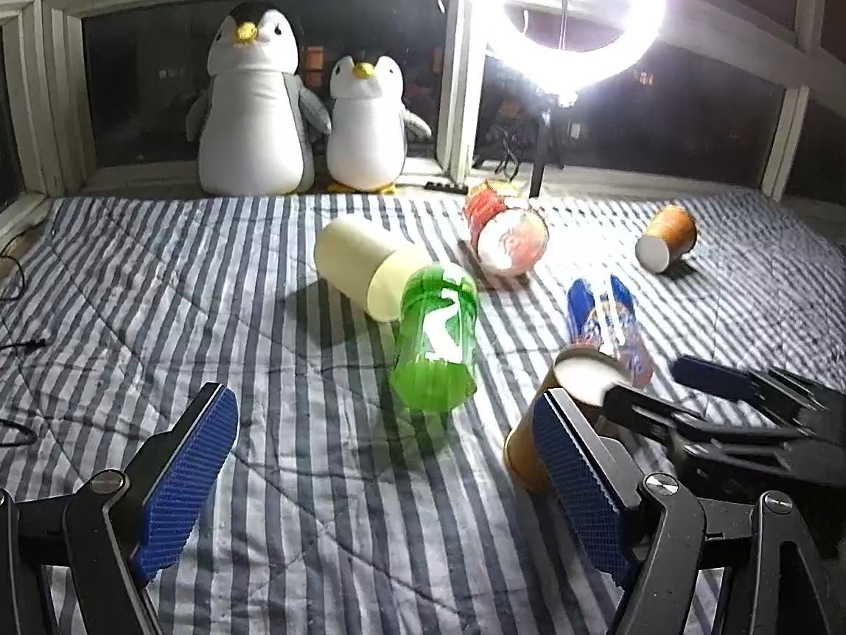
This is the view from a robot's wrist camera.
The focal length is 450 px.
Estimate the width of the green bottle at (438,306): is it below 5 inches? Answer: yep
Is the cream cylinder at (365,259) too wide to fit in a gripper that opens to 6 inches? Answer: nope
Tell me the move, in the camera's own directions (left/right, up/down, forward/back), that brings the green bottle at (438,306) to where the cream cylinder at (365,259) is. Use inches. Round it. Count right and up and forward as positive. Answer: (-2, +1, +2)
